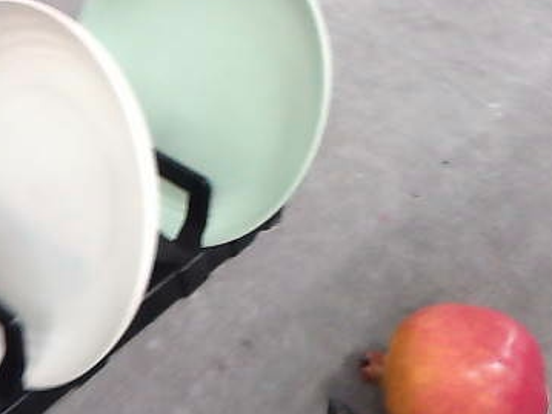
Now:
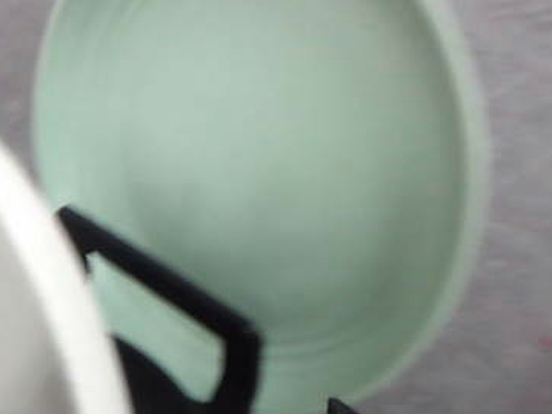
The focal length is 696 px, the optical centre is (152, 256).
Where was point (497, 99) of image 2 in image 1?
[378, 76]
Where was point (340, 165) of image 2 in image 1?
[255, 93]
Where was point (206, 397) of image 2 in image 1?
[174, 234]
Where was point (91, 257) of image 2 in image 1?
hidden
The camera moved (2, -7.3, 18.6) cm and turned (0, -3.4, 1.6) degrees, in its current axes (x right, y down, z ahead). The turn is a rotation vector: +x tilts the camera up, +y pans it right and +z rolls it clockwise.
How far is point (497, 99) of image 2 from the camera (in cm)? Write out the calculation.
In image 1: (378, 76)
Lens distortion: small
Without the rotation = (378, 76) rotated by (0, 3.4, -1.6) degrees = (419, 65)
Disparity in x = 419 − 497 = -78 px
Pixels from centre = 419 − 152 = 267 px
Depth = (focal length × move right − pixels from centre × move ahead) / disparity = (696 × 2 − 267 × 18.6) / (-78) = (1392 − 4966.2) / (-78) = -3574.2 / (-78) = 45.8 cm
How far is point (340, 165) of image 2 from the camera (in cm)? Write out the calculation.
In image 1: (255, 93)
Lens distortion: small
Without the rotation = (255, 93) rotated by (0, 3.4, -1.6) degrees = (293, 88)
Disparity in y = 88 − 165 = -77 px
Pixels from centre = 88 − 256 = -168 px
Depth = (focal length × move down − pixels from centre × move ahead) / disparity = (696 × (-7.3) − (-168) × 18.6) / (-77) = (-5080.8 − (-3124.8)) / (-77) = -1956 / (-77) = 25.4 cm
